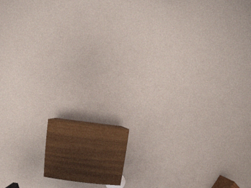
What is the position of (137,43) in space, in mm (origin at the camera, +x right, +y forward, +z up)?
(14, 170, 54)

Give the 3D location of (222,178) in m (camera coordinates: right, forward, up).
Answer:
(0.131, 0.170, -0.103)

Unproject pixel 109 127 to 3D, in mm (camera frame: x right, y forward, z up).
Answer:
(-12, 121, -25)

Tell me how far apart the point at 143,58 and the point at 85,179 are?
0.127m

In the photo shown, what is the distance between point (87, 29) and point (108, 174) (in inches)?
5.52

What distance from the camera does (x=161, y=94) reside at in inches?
6.65

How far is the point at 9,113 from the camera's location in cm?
13.2

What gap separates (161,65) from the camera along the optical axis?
0.173 m

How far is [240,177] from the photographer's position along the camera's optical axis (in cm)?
18.9

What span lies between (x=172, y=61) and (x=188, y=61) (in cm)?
2.1

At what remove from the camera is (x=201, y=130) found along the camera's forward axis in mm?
176

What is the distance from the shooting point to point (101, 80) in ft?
0.514

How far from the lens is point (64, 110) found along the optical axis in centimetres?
14.6

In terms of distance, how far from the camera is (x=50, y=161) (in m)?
0.107

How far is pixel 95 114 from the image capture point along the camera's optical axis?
0.152 metres
